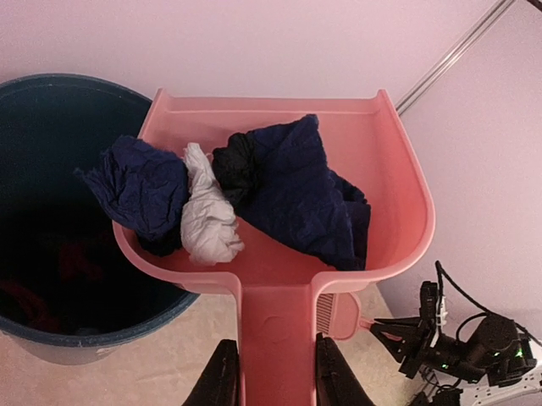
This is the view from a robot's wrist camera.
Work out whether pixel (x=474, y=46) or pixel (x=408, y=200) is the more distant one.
pixel (x=474, y=46)
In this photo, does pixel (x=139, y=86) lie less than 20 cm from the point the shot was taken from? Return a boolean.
false
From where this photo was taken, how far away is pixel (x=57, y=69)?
35.6 cm
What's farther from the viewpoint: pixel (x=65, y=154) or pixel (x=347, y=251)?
pixel (x=65, y=154)
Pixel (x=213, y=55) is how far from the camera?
47.9 cm
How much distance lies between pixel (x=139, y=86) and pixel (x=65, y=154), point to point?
24.3 cm
